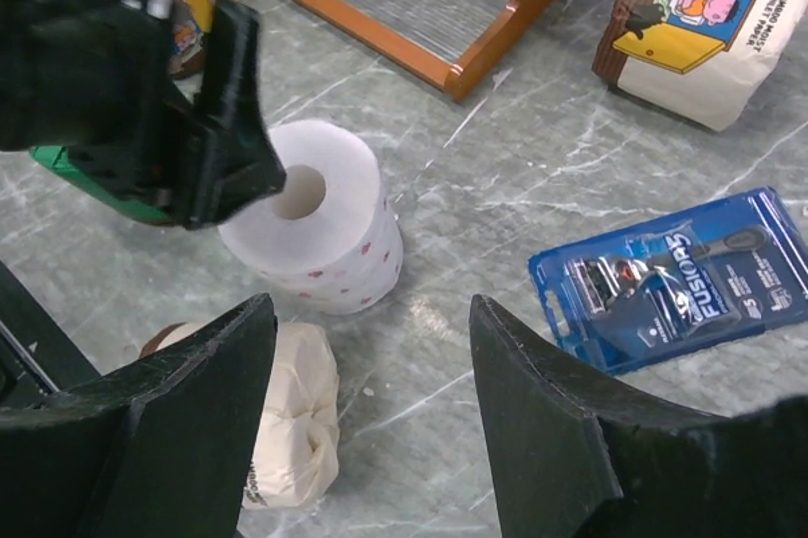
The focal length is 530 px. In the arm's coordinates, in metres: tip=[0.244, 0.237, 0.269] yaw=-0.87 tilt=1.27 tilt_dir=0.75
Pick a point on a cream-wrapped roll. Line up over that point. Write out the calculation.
Cream-wrapped roll: pixel (708, 14)
Going straight down, the gripper lands at: (438, 401)
Error right in the image ≈ 0.198 m
Error up in the image ≈ 0.238 m
Image right, in the arm's axes = (cos(yaw), sin(yaw)) = (cos(-0.87), sin(-0.87)) = (0.645, -0.764)
Image up, in the arm's axes = (-sin(yaw), cos(yaw)) = (0.764, 0.645)
Move = error right × image right + error up × image up = 0.198 × (0.645, -0.764) + 0.238 × (0.764, 0.645) = (0.310, 0.002) m
Goal = tip + move = (0.244, 0.237) + (0.310, 0.002) = (0.554, 0.239) m
Length of the move = √(0.310² + 0.002²) = 0.310 m
Already lined up (within 0.02 m)? 0.310 ≥ 0.02, so no
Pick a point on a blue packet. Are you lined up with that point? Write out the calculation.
Blue packet: pixel (698, 278)
Going straight down, the gripper lands at: (438, 401)
Error right in the image ≈ 0.185 m
Error up in the image ≈ 0.077 m
Image right, in the arm's axes = (cos(yaw), sin(yaw)) = (cos(-0.87), sin(-0.87)) = (0.645, -0.764)
Image up, in the arm's axes = (-sin(yaw), cos(yaw)) = (0.764, 0.645)
Move = error right × image right + error up × image up = 0.185 × (0.645, -0.764) + 0.077 × (0.764, 0.645) = (0.178, -0.092) m
Goal = tip + move = (0.244, 0.237) + (0.178, -0.092) = (0.422, 0.145) m
Length of the move = √(0.178² + (-0.092)²) = 0.200 m
Lined up (within 0.02 m)? 0.200 ≥ 0.02, so no
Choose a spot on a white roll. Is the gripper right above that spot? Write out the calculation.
White roll: pixel (322, 239)
Going straight down, the gripper lands at: (438, 401)
Error right in the image ≈ -0.058 m
Error up in the image ≈ 0.083 m
Image right, in the arm's axes = (cos(yaw), sin(yaw)) = (cos(-0.87), sin(-0.87)) = (0.645, -0.764)
Image up, in the arm's axes = (-sin(yaw), cos(yaw)) = (0.764, 0.645)
Move = error right × image right + error up × image up = -0.058 × (0.645, -0.764) + 0.083 × (0.764, 0.645) = (0.026, 0.098) m
Goal = tip + move = (0.244, 0.237) + (0.026, 0.098) = (0.270, 0.335) m
Length of the move = √(0.026² + 0.098²) = 0.101 m
Lined up (within 0.02 m)? 0.101 ≥ 0.02, so no
